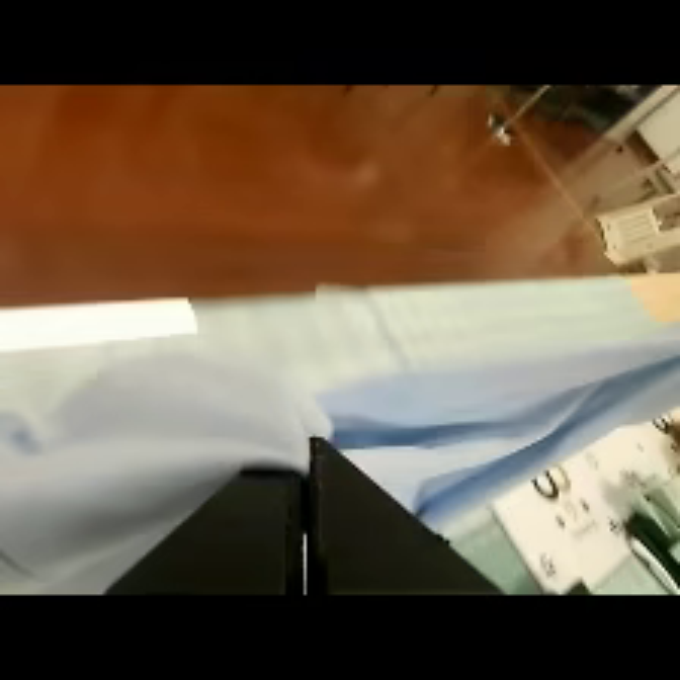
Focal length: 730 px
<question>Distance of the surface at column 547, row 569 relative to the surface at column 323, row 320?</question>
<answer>47.4cm</answer>
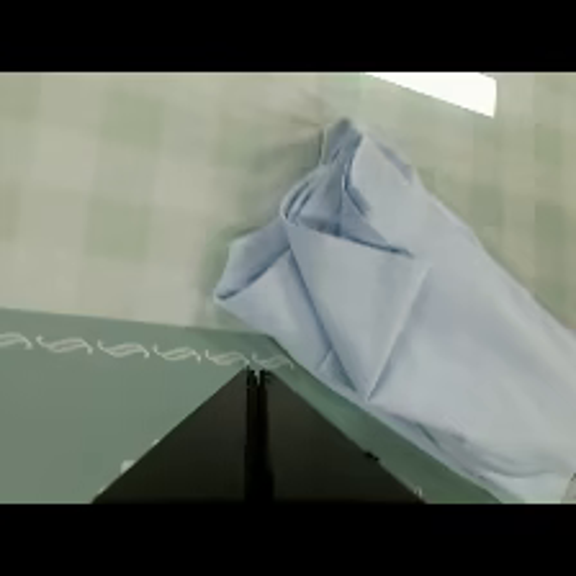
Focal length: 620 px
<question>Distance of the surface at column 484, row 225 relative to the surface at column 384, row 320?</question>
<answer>15.4cm</answer>
